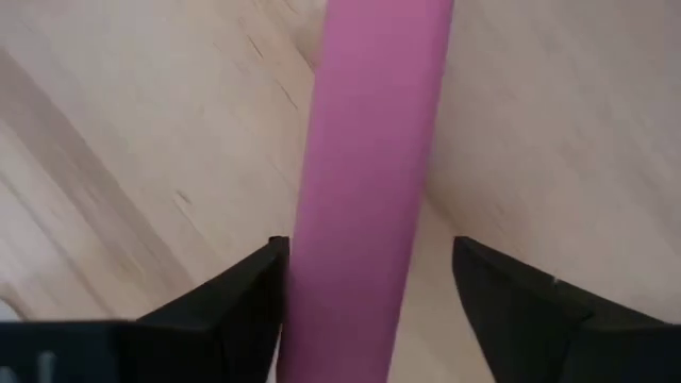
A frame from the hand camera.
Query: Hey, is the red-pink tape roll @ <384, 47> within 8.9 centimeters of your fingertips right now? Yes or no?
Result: yes
